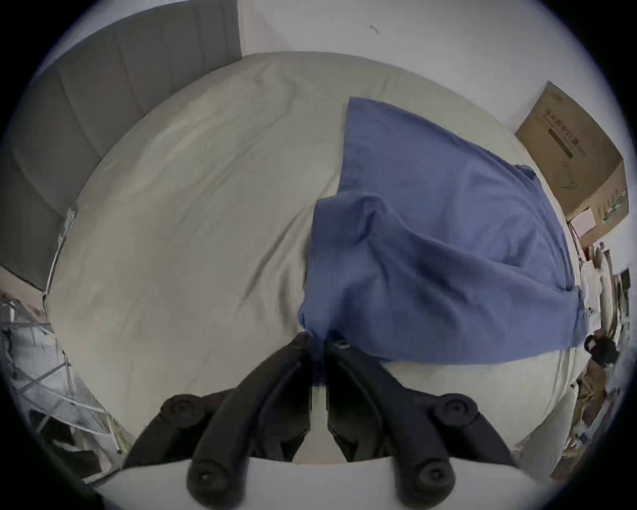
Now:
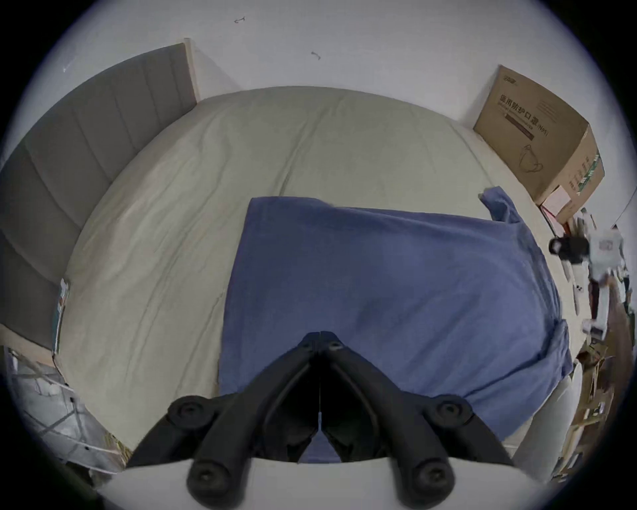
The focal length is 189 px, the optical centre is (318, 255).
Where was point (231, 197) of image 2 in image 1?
[308, 121]
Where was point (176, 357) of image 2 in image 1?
[216, 294]
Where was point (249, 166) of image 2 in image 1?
[323, 101]
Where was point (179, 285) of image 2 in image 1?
[235, 198]
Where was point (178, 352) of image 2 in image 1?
[222, 286]
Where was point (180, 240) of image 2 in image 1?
[241, 151]
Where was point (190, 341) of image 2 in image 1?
[245, 271]
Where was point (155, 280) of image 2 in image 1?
[197, 192]
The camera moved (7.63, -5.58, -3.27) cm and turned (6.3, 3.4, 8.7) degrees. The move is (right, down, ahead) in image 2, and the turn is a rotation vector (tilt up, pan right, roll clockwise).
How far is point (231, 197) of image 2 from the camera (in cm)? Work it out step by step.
Match in image 1: (308, 121)
Lens distortion: too large to triangulate
Estimated depth ≈ 24.4 cm
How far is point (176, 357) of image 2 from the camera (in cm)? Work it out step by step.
Match in image 1: (216, 294)
Lens distortion: too large to triangulate
Estimated depth ≈ 14.1 cm
